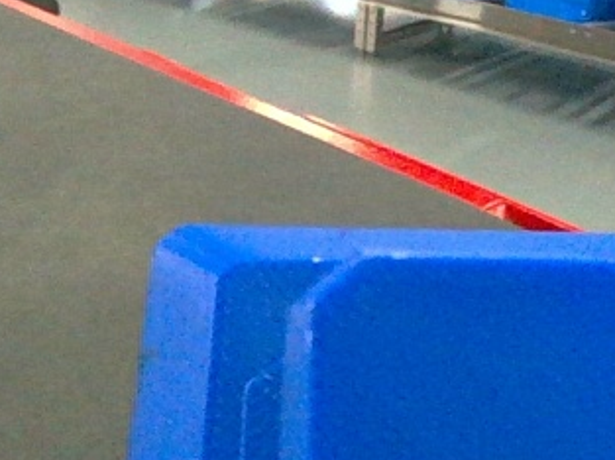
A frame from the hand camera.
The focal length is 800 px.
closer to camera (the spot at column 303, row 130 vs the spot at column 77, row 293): The spot at column 77, row 293.
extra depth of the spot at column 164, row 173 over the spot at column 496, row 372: 0.58 metres.
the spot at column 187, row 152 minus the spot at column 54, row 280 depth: 0.18 metres.
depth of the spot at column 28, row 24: 0.99 metres.
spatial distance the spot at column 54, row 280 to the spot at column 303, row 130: 0.30 metres.
